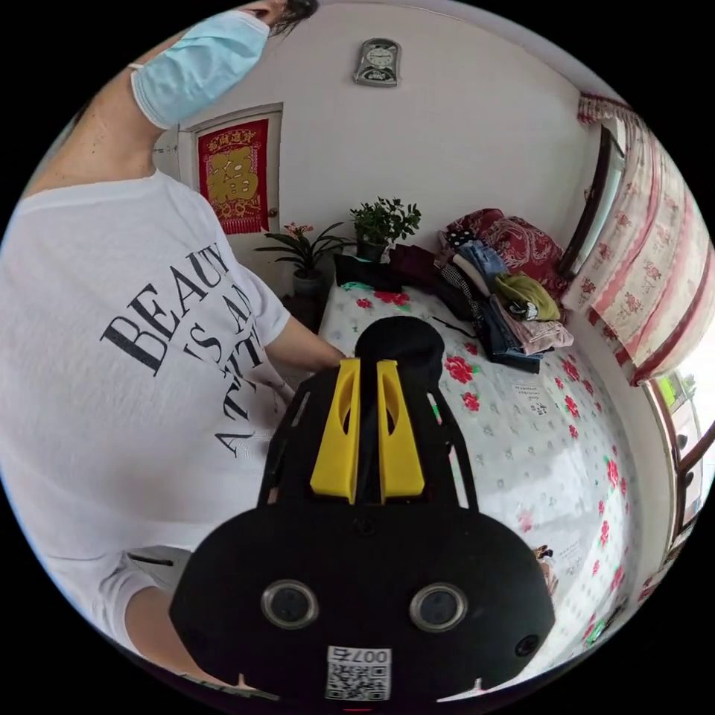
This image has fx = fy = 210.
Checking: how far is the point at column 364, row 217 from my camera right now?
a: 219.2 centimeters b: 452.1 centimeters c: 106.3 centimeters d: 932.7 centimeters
c
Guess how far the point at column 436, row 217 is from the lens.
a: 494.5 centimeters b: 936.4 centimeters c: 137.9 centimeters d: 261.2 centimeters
c
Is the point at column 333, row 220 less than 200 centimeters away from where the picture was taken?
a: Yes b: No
a
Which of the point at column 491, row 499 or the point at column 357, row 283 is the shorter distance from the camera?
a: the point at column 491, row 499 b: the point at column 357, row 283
a
